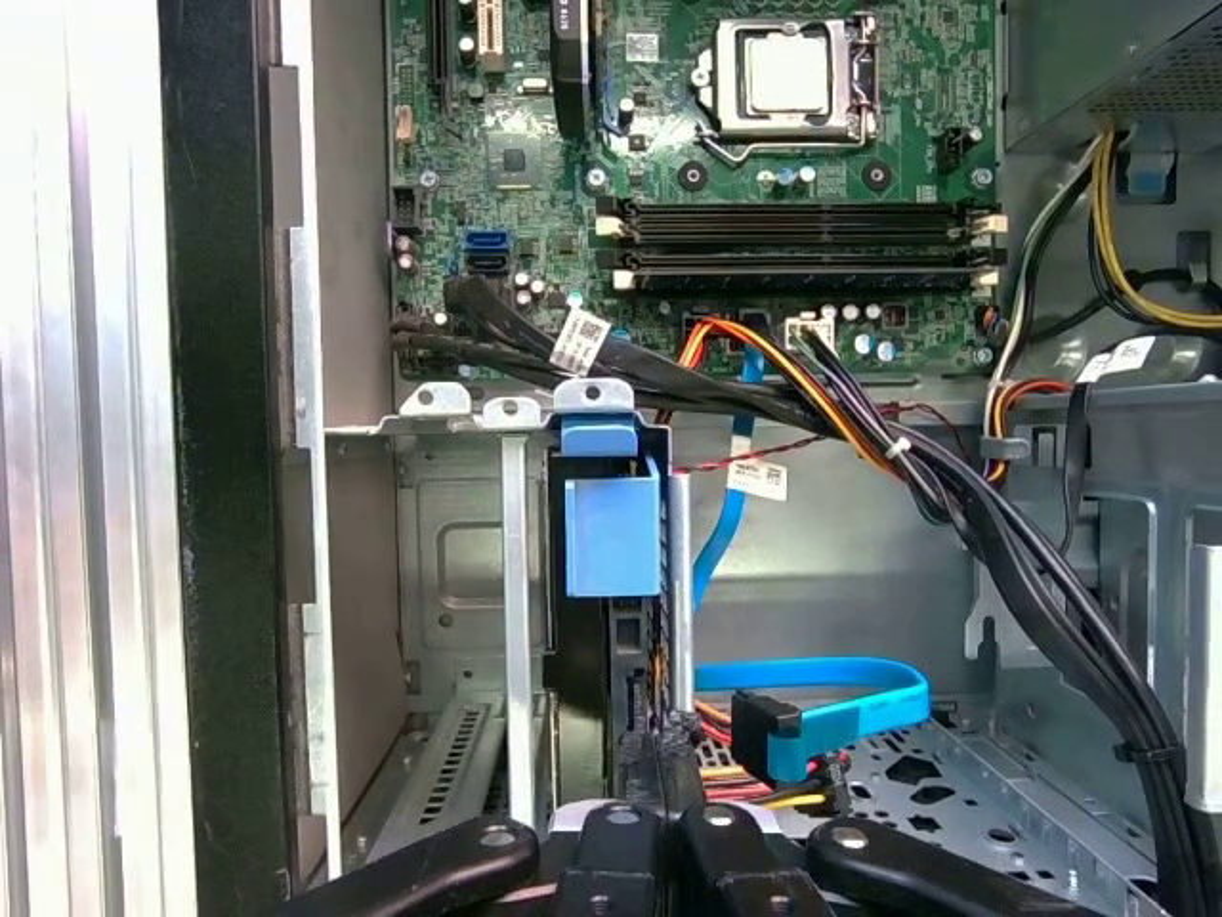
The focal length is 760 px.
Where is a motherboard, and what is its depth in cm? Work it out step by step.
Position in the image: (652, 163)
Endpoints: (394, 190), (995, 190)
Size in pixels = 995 - 394 = 601 px
Physical size: about 24.0 cm
Distance from the camera = focal length * physical size / size in pixels = 760 * 24.0 / 601 = 30.3 cm
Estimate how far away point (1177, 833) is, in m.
0.191
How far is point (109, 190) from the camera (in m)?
0.314
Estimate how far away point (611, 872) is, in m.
0.096
